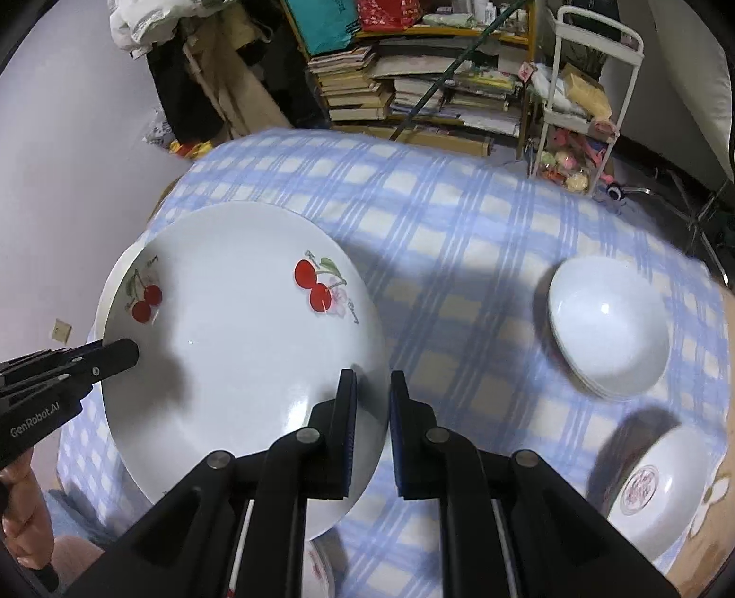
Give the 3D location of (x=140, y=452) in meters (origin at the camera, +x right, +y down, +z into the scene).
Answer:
(-0.143, 0.096, 0.122)

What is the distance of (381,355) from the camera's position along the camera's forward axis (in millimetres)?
115

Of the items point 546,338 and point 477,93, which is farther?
point 477,93

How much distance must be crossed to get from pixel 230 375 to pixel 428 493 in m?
0.127

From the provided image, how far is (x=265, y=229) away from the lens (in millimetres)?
146

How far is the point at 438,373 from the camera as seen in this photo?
20.1 centimetres

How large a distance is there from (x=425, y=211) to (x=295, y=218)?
16.3 cm

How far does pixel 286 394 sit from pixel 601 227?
0.316 m

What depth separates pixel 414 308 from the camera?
228 mm

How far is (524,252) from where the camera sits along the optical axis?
22.2 cm

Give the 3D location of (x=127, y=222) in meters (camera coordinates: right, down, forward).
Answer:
(-0.982, -0.319, 0.862)

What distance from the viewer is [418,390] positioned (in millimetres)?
199

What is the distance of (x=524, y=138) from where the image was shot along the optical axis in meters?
0.704

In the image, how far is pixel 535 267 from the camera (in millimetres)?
215

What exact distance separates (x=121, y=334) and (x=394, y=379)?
17.8 cm

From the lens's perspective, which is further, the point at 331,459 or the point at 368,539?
the point at 368,539

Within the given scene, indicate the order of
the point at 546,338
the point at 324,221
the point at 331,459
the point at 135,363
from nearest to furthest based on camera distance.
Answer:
the point at 331,459, the point at 135,363, the point at 546,338, the point at 324,221

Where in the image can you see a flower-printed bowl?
(660, 483)
